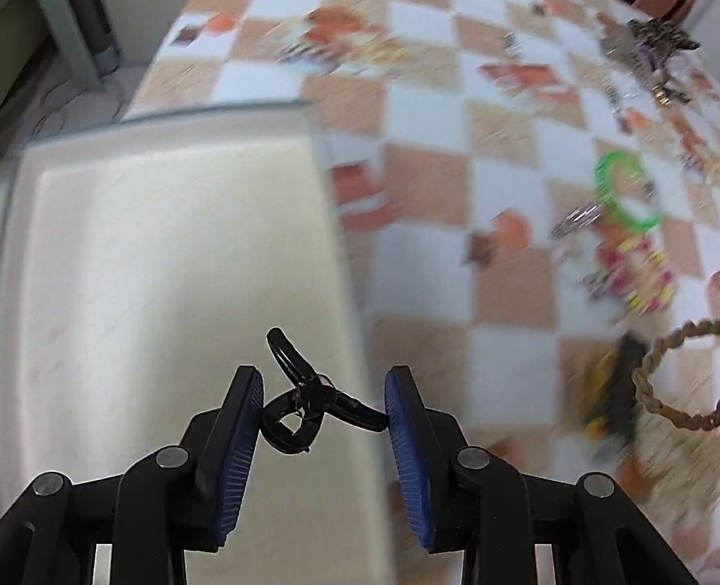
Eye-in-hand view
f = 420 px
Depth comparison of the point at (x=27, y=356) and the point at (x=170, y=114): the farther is the point at (x=170, y=114).
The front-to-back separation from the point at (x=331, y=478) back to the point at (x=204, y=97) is 7 cm.
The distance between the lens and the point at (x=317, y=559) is 20 cm.
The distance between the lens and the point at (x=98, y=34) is 77 cm.
